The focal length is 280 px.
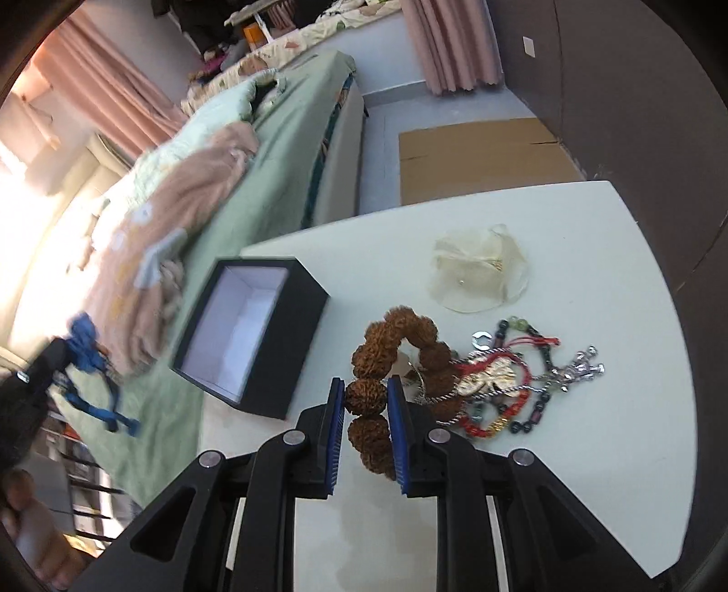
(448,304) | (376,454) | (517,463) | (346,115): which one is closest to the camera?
(517,463)

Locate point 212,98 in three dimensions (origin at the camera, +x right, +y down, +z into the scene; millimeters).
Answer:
(-551, -778, 682)

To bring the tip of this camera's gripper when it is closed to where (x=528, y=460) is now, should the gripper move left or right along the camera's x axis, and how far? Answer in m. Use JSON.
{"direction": "right", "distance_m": 0.046}

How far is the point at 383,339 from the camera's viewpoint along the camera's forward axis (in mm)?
134

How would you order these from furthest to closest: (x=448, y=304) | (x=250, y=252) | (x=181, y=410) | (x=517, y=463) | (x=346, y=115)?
1. (x=346, y=115)
2. (x=250, y=252)
3. (x=181, y=410)
4. (x=448, y=304)
5. (x=517, y=463)

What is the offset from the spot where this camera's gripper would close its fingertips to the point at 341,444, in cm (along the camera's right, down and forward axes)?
(-1.7, 5.9, 5.7)

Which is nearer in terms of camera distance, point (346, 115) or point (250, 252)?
point (250, 252)

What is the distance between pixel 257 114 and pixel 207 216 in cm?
45.9

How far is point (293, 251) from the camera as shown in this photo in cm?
29.4

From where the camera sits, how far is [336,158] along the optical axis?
72.3 centimetres

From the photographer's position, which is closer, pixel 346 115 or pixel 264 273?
pixel 264 273

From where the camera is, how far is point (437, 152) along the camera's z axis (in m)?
0.960

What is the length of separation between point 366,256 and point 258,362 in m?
0.135

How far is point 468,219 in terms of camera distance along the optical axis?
0.230 meters

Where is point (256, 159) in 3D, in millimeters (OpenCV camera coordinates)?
(-221, -316, 486)

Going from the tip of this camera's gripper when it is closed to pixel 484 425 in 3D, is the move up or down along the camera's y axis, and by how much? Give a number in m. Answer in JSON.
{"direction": "down", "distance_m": 0.036}

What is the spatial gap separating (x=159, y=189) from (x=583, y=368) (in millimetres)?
698

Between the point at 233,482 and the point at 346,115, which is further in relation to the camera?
the point at 346,115

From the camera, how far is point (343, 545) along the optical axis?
0.489ft

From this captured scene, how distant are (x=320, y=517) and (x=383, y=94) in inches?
71.28

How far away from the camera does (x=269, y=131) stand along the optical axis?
54.5cm

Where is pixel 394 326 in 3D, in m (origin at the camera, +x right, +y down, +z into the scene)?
(0.015, 0.007, 0.140)

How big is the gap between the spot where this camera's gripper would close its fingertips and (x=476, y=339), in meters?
0.097

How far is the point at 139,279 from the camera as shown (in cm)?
31.8

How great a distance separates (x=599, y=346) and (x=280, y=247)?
1.059ft

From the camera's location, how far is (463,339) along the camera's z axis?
0.622 ft
